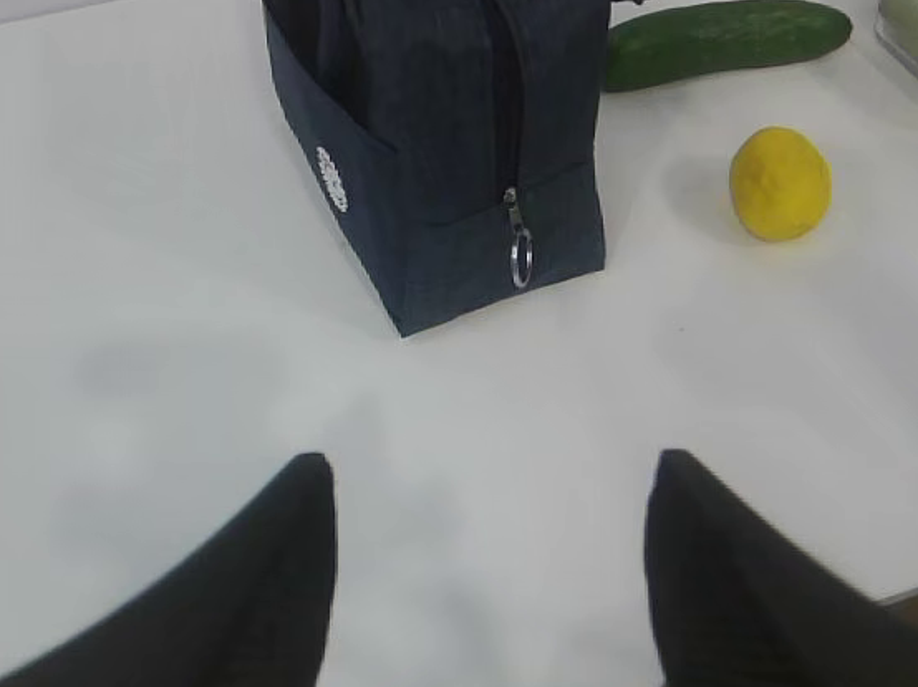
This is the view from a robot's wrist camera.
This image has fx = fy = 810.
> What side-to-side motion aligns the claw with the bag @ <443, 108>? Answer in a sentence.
With respect to the gripper tips, the lateral displacement of the bag @ <443, 108> is 15mm left.
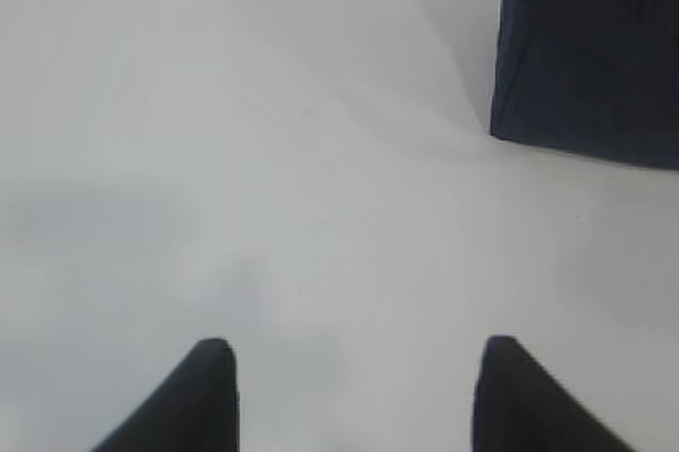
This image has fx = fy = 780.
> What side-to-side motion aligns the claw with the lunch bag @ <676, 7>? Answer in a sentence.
With respect to the gripper tips, the lateral displacement of the lunch bag @ <676, 7> is 121mm right.
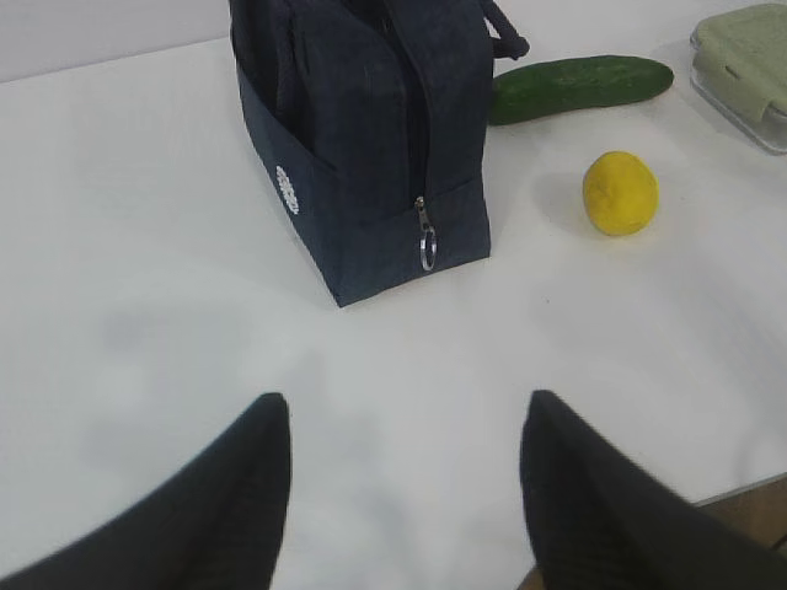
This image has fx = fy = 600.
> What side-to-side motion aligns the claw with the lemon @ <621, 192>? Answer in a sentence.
With respect to the gripper tips, the lateral displacement of the lemon @ <621, 192> is 155mm right.
